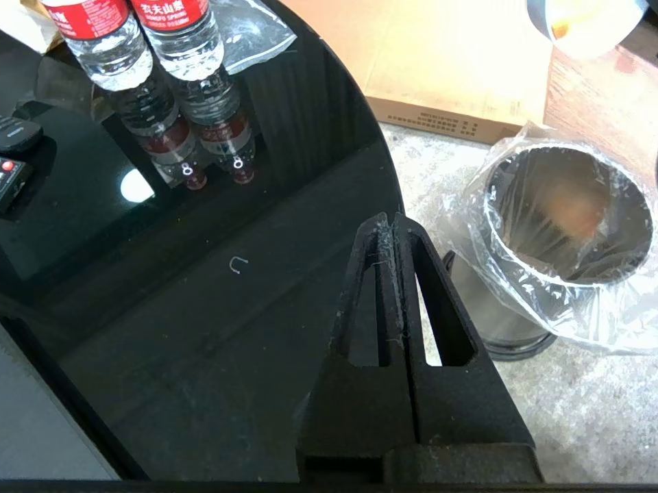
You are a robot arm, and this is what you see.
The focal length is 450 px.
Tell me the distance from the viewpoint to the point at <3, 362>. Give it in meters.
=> Its depth is about 0.348 meters.
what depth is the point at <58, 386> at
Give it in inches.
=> I'd say 13.3 inches.
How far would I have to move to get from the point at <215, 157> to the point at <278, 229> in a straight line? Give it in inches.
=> approx 3.9 inches
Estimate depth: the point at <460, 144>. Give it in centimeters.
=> About 98.4 centimeters from the camera.
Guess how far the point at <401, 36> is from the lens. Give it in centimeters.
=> 103.8 centimeters.
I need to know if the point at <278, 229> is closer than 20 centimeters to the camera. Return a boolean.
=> false
